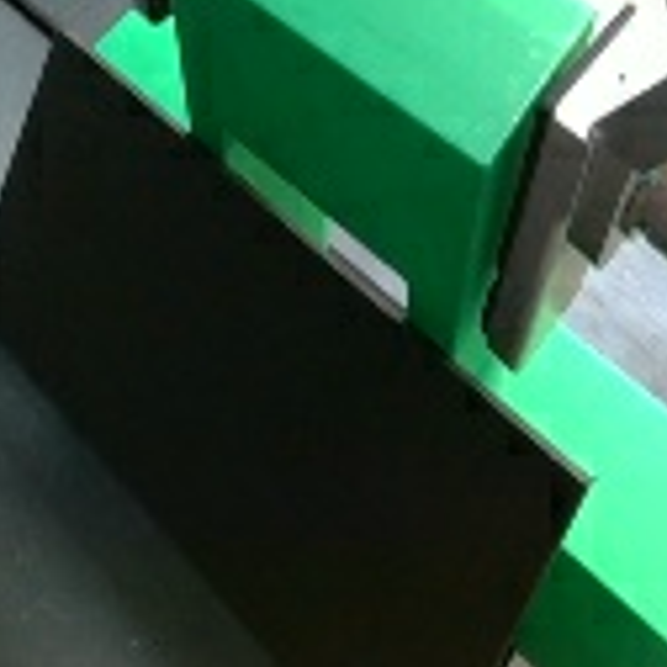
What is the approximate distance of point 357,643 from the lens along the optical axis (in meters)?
0.138

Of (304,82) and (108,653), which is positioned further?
(304,82)

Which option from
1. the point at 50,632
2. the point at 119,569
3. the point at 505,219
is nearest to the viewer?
the point at 50,632

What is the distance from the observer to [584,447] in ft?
0.506

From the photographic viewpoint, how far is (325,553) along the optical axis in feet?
0.460

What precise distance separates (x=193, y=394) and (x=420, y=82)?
0.200 feet

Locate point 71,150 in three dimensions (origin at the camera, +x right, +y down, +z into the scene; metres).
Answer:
(-0.052, -0.027, 0.161)

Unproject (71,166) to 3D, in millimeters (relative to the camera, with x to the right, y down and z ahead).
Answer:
(-52, -25, 161)

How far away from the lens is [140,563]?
0.462 feet

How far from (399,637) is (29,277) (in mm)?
91

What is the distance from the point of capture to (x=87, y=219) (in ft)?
0.525

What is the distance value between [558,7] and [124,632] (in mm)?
100

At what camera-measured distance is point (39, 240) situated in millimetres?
165

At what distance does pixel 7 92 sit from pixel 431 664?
268 millimetres

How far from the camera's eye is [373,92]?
4.75 inches

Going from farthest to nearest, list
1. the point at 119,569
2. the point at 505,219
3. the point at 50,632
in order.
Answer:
the point at 505,219 > the point at 119,569 > the point at 50,632

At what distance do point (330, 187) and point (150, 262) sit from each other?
36 mm

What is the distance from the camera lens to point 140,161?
0.155m

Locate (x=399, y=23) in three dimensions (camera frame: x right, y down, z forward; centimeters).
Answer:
(1.0, -3.6, 12.6)

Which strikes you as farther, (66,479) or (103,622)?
(66,479)

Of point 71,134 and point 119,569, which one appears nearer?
point 119,569

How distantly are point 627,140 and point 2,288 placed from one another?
12.2cm

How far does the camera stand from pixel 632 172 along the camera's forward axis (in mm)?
130
